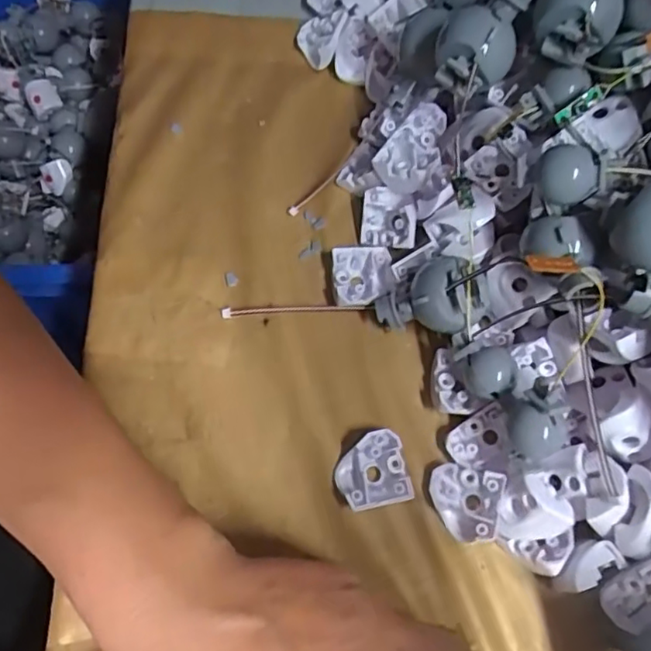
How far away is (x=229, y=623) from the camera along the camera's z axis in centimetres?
18.6

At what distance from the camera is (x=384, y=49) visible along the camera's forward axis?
1.217ft

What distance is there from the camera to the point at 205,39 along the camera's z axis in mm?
392

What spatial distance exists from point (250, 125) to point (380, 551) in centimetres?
24.9

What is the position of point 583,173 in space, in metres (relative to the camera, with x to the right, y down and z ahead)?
(0.108, -0.063, 0.256)

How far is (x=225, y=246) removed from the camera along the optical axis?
330mm

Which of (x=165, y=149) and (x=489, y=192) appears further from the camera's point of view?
(x=165, y=149)

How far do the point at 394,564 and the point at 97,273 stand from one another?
20.5 cm

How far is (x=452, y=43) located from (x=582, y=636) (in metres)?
0.28

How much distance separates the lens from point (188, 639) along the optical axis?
18.1cm

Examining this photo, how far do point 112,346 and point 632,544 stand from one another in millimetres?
252

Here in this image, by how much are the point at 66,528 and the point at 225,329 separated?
5.42 inches

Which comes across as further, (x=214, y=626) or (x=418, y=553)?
(x=418, y=553)

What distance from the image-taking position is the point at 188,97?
14.42 inches

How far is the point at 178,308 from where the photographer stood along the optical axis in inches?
12.38

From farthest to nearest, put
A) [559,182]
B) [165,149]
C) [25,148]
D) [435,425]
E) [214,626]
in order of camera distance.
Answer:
[25,148], [165,149], [435,425], [559,182], [214,626]

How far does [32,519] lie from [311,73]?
0.987ft

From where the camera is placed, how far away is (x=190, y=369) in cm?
30.2

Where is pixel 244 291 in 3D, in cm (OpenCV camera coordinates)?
(-4.2, -1.8, 31.9)

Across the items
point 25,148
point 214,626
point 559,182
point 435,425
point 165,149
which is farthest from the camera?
point 25,148

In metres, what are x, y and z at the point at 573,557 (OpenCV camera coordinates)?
(0.106, 0.099, 0.261)

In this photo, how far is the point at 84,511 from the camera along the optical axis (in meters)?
0.19

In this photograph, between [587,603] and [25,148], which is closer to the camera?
[587,603]
